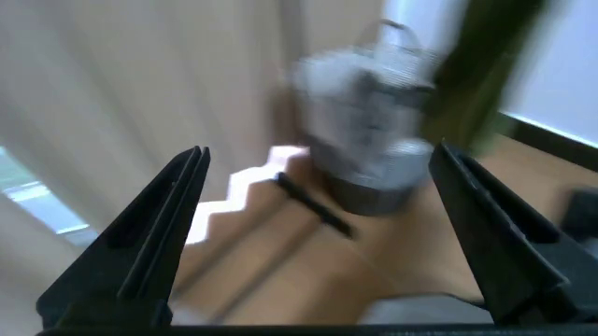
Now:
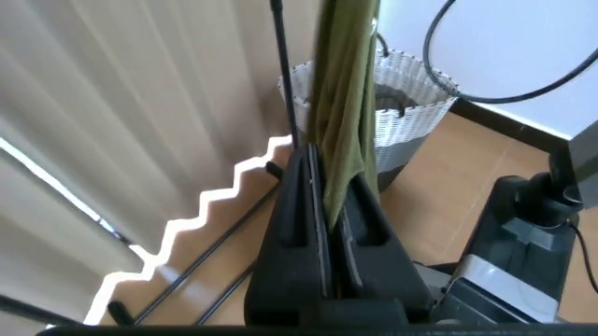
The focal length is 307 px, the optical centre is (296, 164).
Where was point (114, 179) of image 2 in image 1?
[99, 180]
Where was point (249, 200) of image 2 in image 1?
[258, 212]
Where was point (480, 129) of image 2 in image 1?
[520, 144]
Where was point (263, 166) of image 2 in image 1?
[273, 178]
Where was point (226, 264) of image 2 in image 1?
[225, 286]
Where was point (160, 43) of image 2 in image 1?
[157, 21]
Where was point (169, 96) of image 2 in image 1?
[167, 87]
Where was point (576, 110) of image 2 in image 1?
out of view
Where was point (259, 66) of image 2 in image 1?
[272, 63]
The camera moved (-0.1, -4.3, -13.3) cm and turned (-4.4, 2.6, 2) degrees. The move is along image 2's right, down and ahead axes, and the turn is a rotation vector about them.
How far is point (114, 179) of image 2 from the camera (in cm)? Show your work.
In image 1: (99, 180)
Lens distortion: small
Without the rotation = (99, 180) rotated by (4.4, -2.6, -2) degrees = (79, 164)
Disparity in x = 79 − 114 = -35 px
Pixels from centre = 79 − 296 = -217 px
Depth = (focal length × move right − pixels from centre × move ahead) ÷ disparity = (307 × (-0.1) − (-217) × (-13.3)) ÷ (-35) = (-30.7 − 2886.1) ÷ (-35) = -2916.8 ÷ (-35) = 83.3 cm
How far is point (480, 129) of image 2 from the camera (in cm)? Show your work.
In image 1: (520, 144)
Lens distortion: small
Without the rotation = (520, 144) rotated by (4.4, -2.6, -2) degrees = (500, 114)
Disparity in x = 500 − 480 = 20 px
Pixels from centre = 500 − 296 = 204 px
Depth = (focal length × move right − pixels from centre × move ahead) ÷ disparity = (307 × (-0.1) − 204 × (-13.3)) ÷ 20 = (-30.7 − (-2713.2)) ÷ 20 = 2682.5 ÷ 20 = 134.1 cm
